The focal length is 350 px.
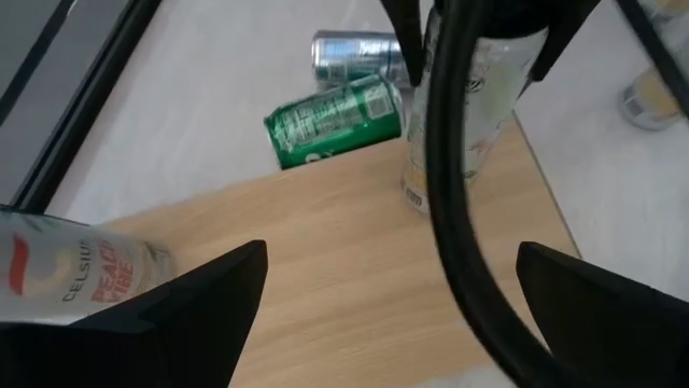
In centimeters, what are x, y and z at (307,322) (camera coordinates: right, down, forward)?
(-3.2, 10.0, 27.8)

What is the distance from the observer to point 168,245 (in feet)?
0.995

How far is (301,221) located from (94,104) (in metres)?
0.288

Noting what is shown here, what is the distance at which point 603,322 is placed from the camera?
0.071 metres

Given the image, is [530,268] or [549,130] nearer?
[530,268]

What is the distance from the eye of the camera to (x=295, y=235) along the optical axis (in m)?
0.298

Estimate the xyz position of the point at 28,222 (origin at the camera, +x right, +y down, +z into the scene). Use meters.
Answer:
(-0.161, 0.013, 0.174)

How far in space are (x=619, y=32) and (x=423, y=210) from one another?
31.7 centimetres

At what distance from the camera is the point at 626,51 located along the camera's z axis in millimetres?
374

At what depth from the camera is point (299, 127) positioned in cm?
30.5

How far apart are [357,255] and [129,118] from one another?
30.5cm

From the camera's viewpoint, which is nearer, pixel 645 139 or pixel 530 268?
pixel 530 268

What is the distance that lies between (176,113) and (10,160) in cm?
21.7

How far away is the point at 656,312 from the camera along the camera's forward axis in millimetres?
61

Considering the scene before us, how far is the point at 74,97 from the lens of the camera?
1.248ft

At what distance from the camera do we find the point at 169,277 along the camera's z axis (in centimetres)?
28.3

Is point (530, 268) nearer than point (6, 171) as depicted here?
Yes

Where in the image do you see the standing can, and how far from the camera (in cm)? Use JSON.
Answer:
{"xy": [74, 277], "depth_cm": 19.0}
